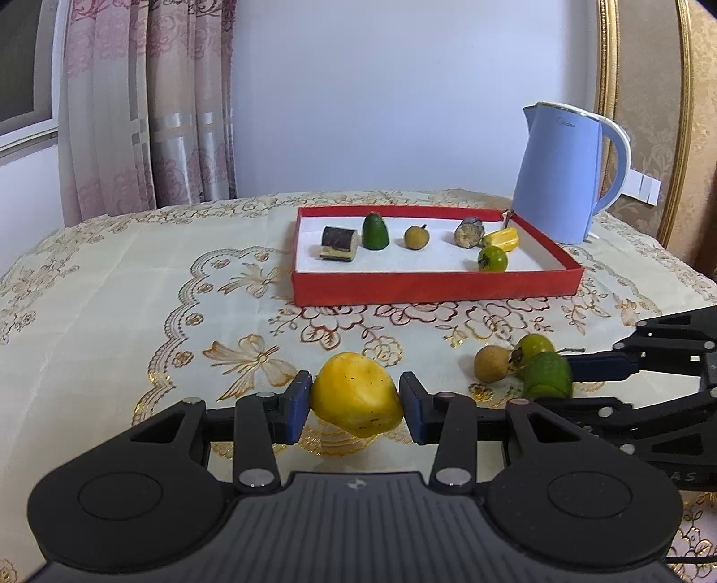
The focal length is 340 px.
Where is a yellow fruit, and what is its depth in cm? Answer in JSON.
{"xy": [354, 395], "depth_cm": 13.1}
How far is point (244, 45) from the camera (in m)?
0.940
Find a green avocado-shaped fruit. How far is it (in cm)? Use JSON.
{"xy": [374, 235], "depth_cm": 38.4}
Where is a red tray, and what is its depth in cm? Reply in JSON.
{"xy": [319, 282], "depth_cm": 27.9}
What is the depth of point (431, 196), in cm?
62.3
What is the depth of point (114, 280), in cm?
31.9
